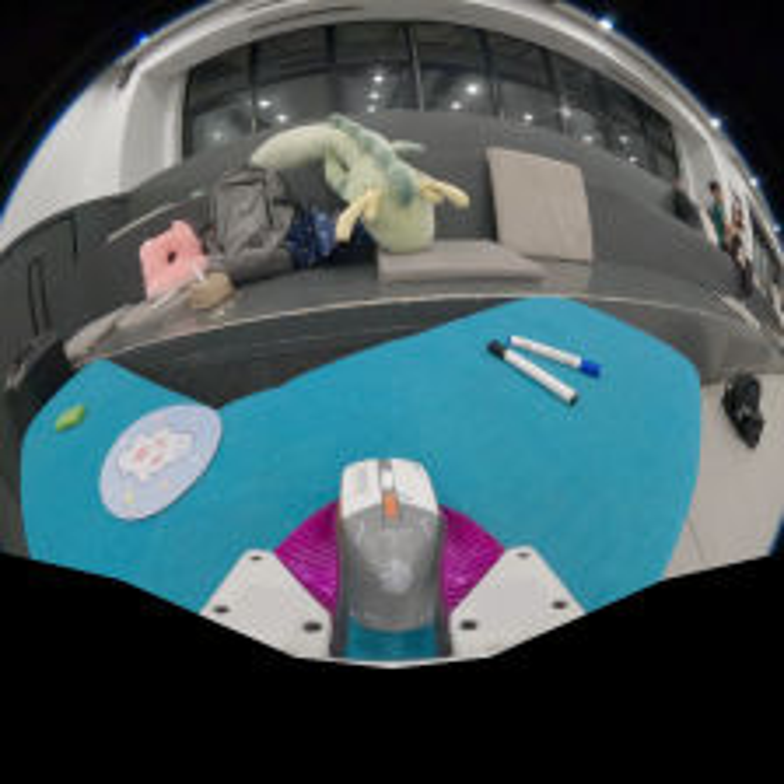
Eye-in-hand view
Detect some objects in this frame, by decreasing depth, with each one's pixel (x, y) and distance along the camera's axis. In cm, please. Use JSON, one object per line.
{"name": "beige cushion", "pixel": [540, 204], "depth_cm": 94.0}
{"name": "pink plush pillow", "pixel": [169, 260], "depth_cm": 90.8}
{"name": "gray backpack", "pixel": [246, 232], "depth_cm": 83.9}
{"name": "beige cushion", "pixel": [446, 260], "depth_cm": 77.9}
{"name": "green dragon plush toy", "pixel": [383, 190], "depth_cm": 70.8}
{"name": "whiteboard marker", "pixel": [565, 393], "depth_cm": 31.0}
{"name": "round blue mouse pad", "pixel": [159, 456], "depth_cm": 26.8}

